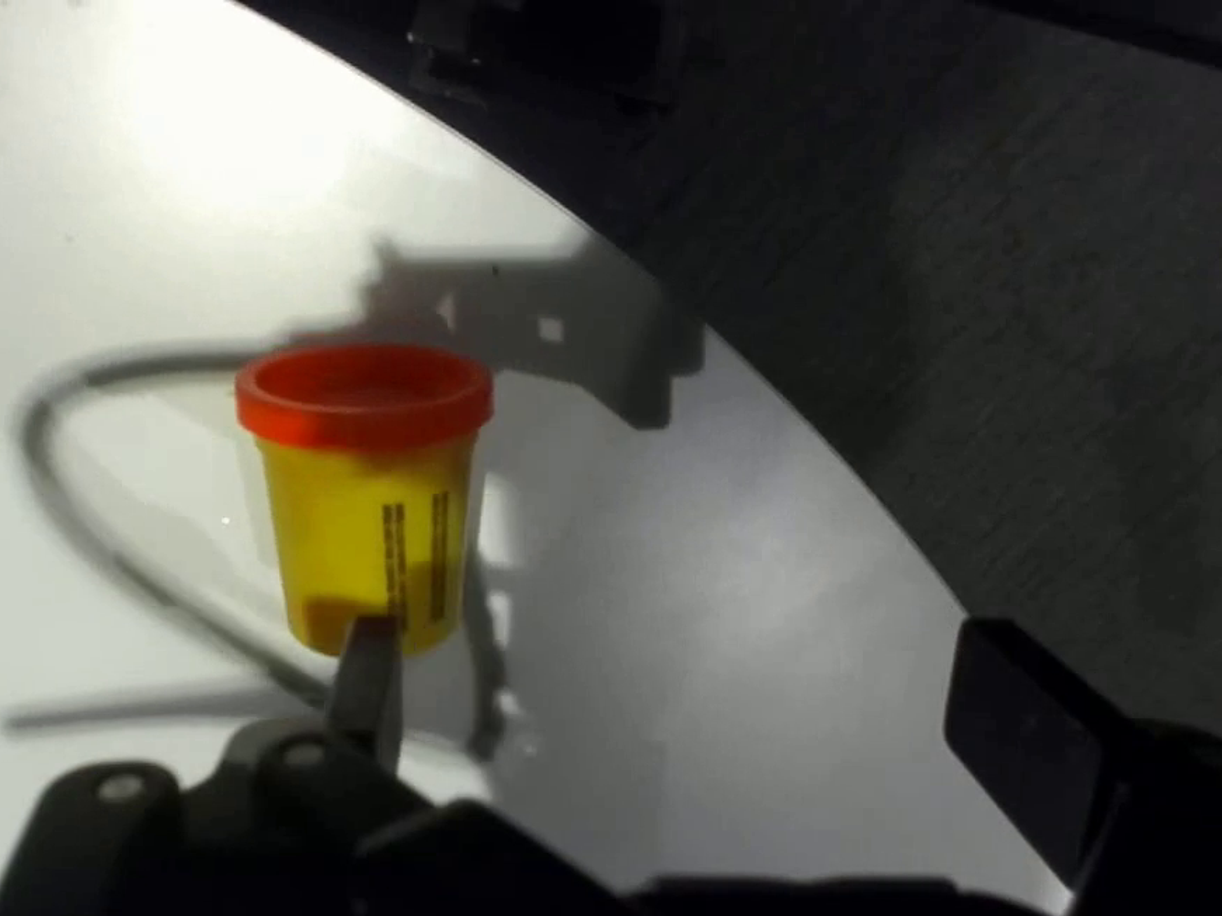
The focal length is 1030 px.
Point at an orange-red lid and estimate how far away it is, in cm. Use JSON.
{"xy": [372, 397], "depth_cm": 20.0}
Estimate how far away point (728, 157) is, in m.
0.780
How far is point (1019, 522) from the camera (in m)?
0.869
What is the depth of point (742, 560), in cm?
24.5
